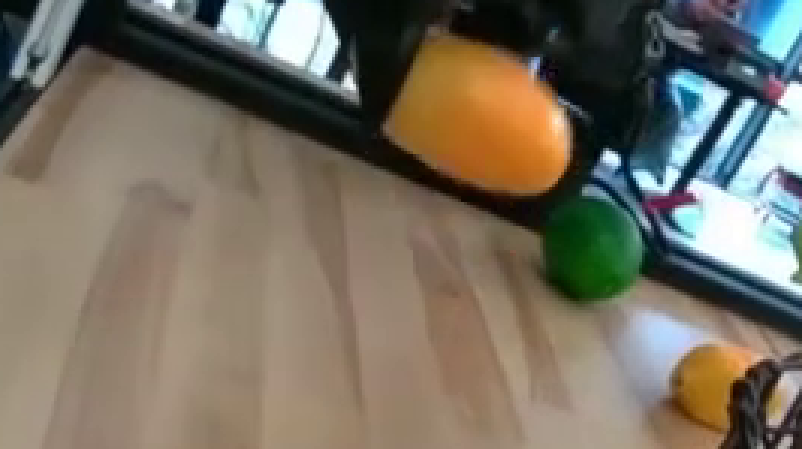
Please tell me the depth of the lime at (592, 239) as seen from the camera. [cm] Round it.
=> 68 centimetres
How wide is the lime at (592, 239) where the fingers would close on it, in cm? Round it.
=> 7 centimetres
